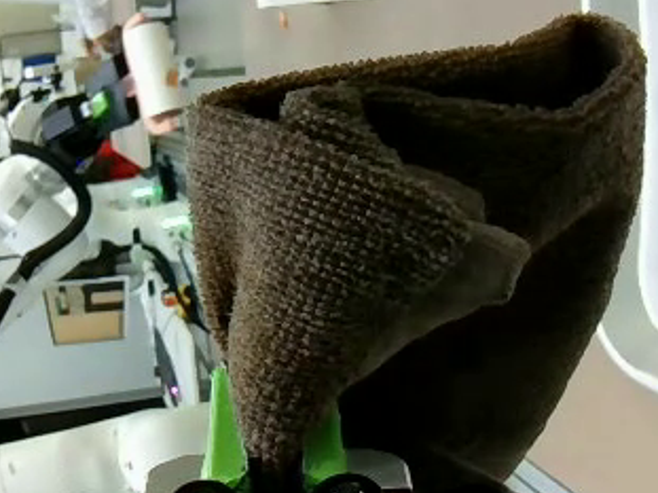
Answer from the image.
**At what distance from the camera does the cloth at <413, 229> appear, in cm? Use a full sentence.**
From the viewpoint of this photo, the cloth at <413, 229> is 10.7 centimetres away.

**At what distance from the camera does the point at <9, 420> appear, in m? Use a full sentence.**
The z-distance from the camera to the point at <9, 420> is 5.810 metres.

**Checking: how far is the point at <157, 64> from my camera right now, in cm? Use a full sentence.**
In this image, the depth of the point at <157, 64> is roughly 82.2 centimetres.

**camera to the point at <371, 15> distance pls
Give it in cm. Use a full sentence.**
Relative to the camera, the point at <371, 15> sits at a depth of 65.7 centimetres.

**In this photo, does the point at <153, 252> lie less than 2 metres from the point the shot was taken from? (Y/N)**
N

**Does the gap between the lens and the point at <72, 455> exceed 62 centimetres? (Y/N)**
Y

